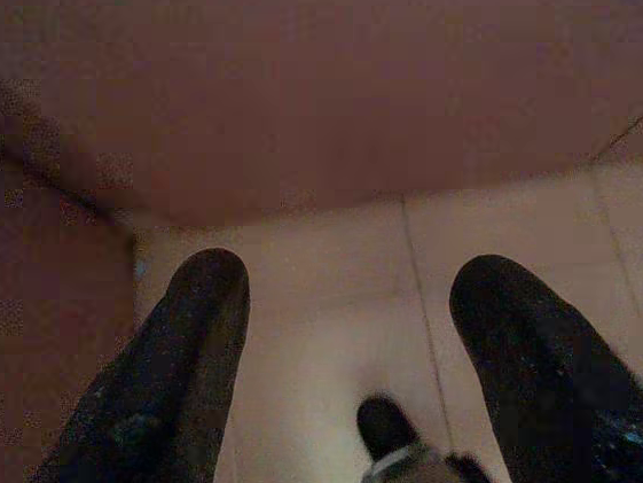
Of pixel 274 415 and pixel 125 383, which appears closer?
pixel 125 383

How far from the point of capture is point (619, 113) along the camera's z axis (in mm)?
537

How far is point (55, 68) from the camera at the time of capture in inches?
13.09

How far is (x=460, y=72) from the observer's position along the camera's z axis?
41.0cm

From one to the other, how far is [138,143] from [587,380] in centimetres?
45.6

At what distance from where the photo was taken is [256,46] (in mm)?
338

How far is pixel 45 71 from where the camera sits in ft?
1.10

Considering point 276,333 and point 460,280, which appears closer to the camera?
point 460,280

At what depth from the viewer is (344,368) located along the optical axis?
63.8cm

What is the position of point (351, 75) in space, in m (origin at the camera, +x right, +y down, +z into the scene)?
(0.025, -0.139, 0.388)

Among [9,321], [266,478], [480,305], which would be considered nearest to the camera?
[480,305]

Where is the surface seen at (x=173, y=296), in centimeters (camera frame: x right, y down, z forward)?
(-2.6, 0.9, 8.0)

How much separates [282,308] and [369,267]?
137 millimetres

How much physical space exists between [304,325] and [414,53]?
403 millimetres

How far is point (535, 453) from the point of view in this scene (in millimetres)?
70

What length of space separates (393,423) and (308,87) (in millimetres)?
405

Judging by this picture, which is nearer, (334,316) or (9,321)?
(9,321)

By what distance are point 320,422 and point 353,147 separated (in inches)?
14.45

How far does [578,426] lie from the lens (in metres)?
0.06

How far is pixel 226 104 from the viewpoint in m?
0.40

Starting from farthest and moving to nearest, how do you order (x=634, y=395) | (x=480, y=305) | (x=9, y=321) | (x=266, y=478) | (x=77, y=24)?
(x=266, y=478) → (x=9, y=321) → (x=77, y=24) → (x=480, y=305) → (x=634, y=395)

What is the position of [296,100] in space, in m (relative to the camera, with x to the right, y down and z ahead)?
(-0.022, -0.125, 0.412)
